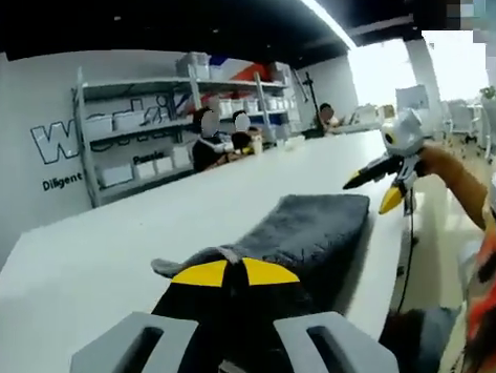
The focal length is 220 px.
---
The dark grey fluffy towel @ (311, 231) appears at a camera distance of 32.1 cm.
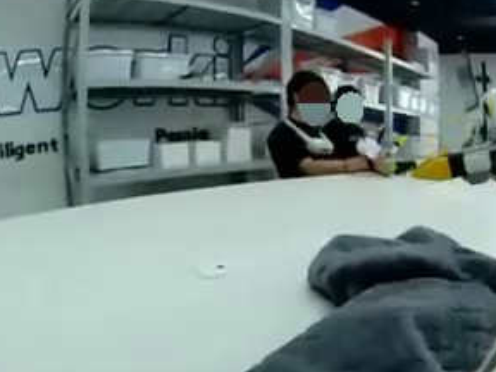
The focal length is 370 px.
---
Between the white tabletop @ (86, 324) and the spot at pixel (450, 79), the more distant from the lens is the spot at pixel (450, 79).
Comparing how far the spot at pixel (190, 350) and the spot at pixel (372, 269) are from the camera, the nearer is the spot at pixel (190, 350).
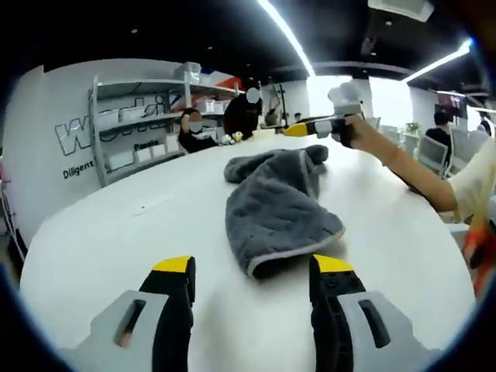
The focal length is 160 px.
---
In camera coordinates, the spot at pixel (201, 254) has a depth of 17.8 cm.
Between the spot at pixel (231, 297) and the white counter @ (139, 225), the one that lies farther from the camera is the white counter @ (139, 225).
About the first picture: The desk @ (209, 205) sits 68.4 cm from the camera.
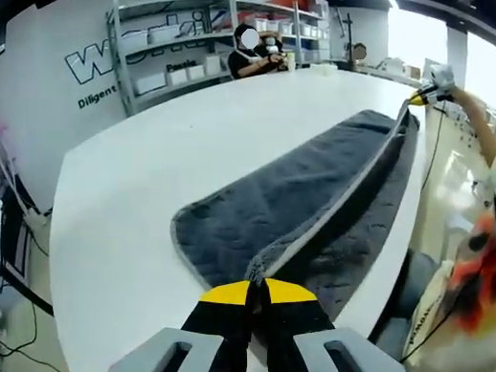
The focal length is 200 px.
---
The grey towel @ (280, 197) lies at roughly 27.9 cm from the camera.
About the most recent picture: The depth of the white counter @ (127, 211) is 31.1 cm.
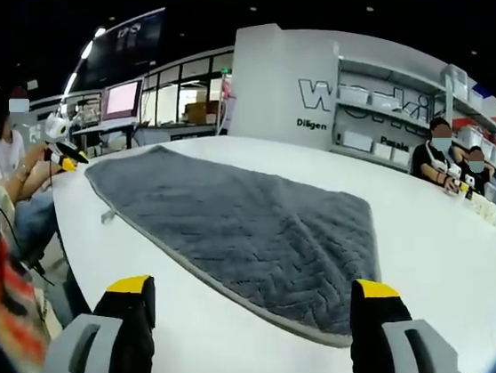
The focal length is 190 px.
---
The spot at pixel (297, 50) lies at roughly 228.0 cm from the camera.
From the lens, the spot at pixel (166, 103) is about 448.7 cm away.
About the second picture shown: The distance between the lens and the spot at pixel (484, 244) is 54.4 cm.
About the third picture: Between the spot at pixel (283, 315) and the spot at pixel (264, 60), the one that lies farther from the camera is the spot at pixel (264, 60).
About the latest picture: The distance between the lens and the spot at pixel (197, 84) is 389.5 cm.
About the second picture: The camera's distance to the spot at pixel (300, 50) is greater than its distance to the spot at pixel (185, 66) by 96.7 cm.
